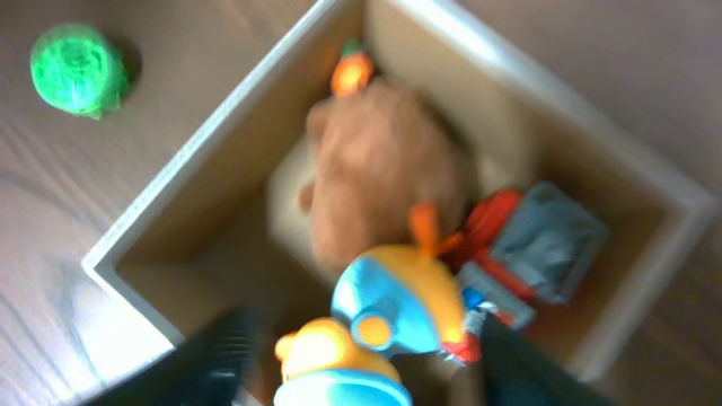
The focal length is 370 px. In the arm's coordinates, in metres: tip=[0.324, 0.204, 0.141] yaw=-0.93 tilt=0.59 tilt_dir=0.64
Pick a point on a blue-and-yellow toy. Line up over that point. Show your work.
Blue-and-yellow toy: pixel (397, 305)
Spot straight below the gripper: (357, 316)
Error right in the picture ≈ 0.015 m
Error up in the picture ≈ 0.003 m
Picture right, in the arm's axes = (cos(yaw), sin(yaw)) = (cos(-0.93), sin(-0.93)) = (0.598, -0.802)
Picture up, in the arm's axes = (-sin(yaw), cos(yaw)) = (0.802, 0.598)
Move = error right × picture right + error up × picture up = 0.015 × (0.598, -0.802) + 0.003 × (0.802, 0.598) = (0.011, -0.010) m
Goal = tip + move = (0.324, 0.204) + (0.011, -0.010) = (0.335, 0.194) m
Length of the move = √(0.011² + (-0.010)²) = 0.015 m
Lined up before moving (within 0.02 m)? 0.015 < 0.02, so yes
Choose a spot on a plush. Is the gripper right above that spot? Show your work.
Plush: pixel (387, 156)
Spot straight below the gripper: (357, 316)
Error right in the picture ≈ 0.013 m
Error up in the picture ≈ 0.066 m
Picture right, in the arm's axes = (cos(yaw), sin(yaw)) = (cos(-0.93), sin(-0.93)) = (0.598, -0.802)
Picture up, in the arm's axes = (-sin(yaw), cos(yaw)) = (0.802, 0.598)
Move = error right × picture right + error up × picture up = 0.013 × (0.598, -0.802) + 0.066 × (0.802, 0.598) = (0.061, 0.029) m
Goal = tip + move = (0.324, 0.204) + (0.061, 0.029) = (0.385, 0.233) m
Length of the move = √(0.061² + 0.029²) = 0.068 m
Lined up (within 0.02 m)? 0.068 ≥ 0.02, so no
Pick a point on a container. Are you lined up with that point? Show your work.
Container: pixel (201, 252)
Spot straight below the gripper: (357, 316)
Error right in the picture ≈ -0.101 m
Error up in the picture ≈ 0.024 m
Picture right, in the arm's axes = (cos(yaw), sin(yaw)) = (cos(-0.93), sin(-0.93)) = (0.598, -0.802)
Picture up, in the arm's axes = (-sin(yaw), cos(yaw)) = (0.802, 0.598)
Move = error right × picture right + error up × picture up = -0.101 × (0.598, -0.802) + 0.024 × (0.802, 0.598) = (-0.041, 0.095) m
Goal = tip + move = (0.324, 0.204) + (-0.041, 0.095) = (0.283, 0.299) m
Length of the move = √((-0.041)² + 0.095²) = 0.103 m
Lined up (within 0.02 m)? 0.103 ≥ 0.02, so no
